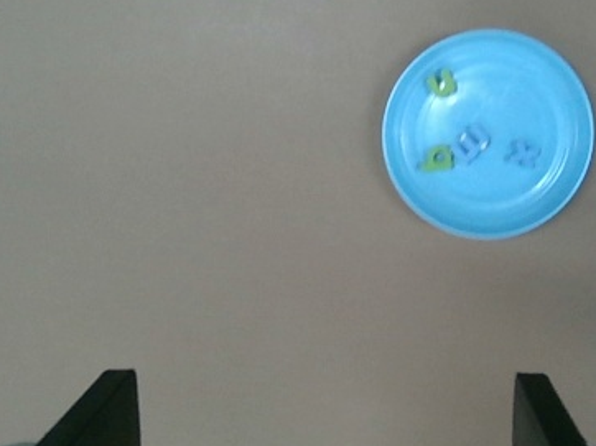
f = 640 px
Q1. how far away is the surface at 359,69 from the camera in this shot
Reply in plain English.
A1. 63.7 centimetres, roughly.

Q2. Compute the depth of the surface at 79,163 in camera coordinates. Reply in plain English.
A2. That's 73.6 centimetres.

Q3. how far away is the surface at 379,12 from the camera in this shot
Reply in plain English.
A3. 62.1 centimetres or so.

Q4. What is the true 3D distance from the surface at 214,285 to the surface at 295,306? Reply in plain English.
A4. I'd say 9.3 centimetres.

Q5. Using depth, how far is the surface at 127,173 from the surface at 359,69? Reply in plain English.
A5. Approximately 28.2 centimetres.

